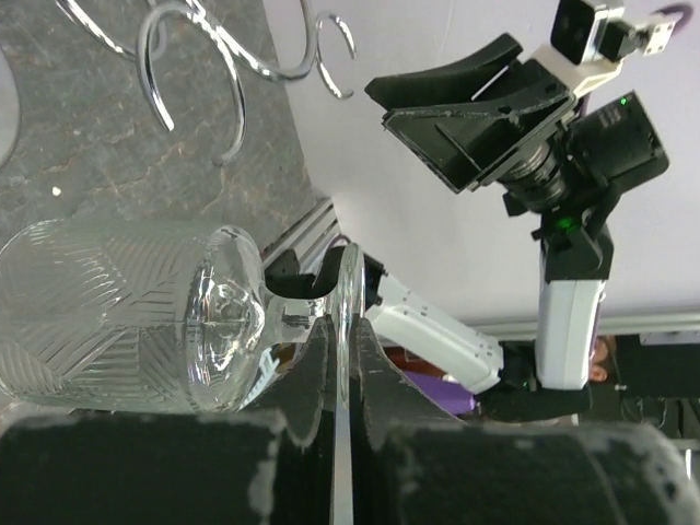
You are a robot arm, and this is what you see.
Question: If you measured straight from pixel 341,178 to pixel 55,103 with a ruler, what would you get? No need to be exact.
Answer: Best guess: 53 centimetres.

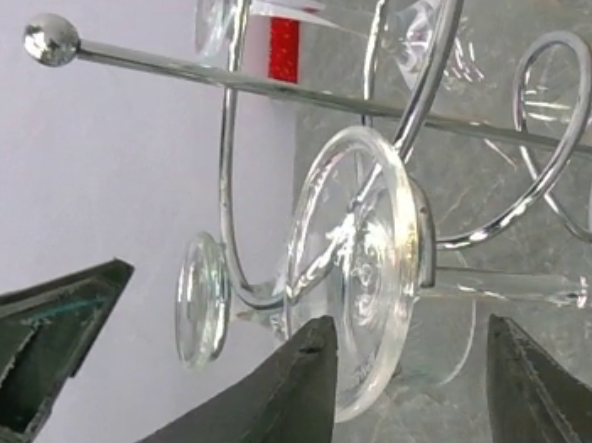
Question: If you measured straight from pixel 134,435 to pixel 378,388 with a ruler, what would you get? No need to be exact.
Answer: Best guess: 74 centimetres.

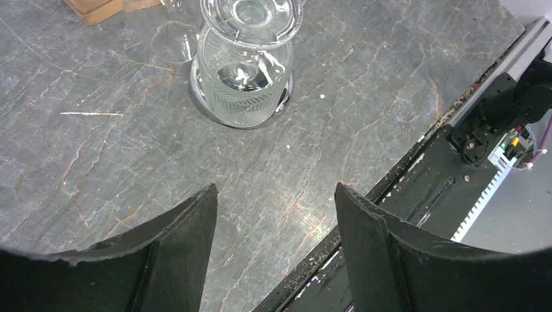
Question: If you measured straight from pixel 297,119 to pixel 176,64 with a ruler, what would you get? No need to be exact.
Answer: Best guess: 18 centimetres.

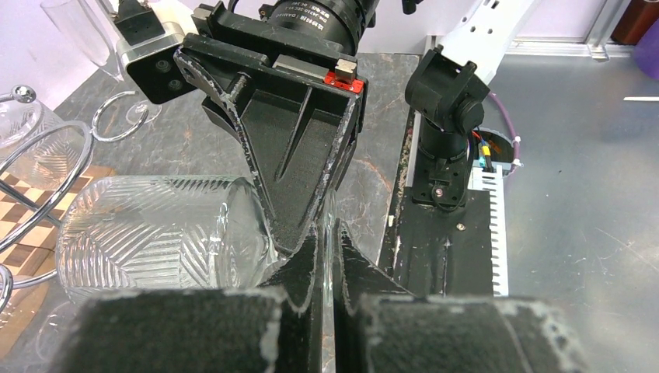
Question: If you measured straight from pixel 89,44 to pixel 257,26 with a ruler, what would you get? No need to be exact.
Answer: Best guess: 54 centimetres.

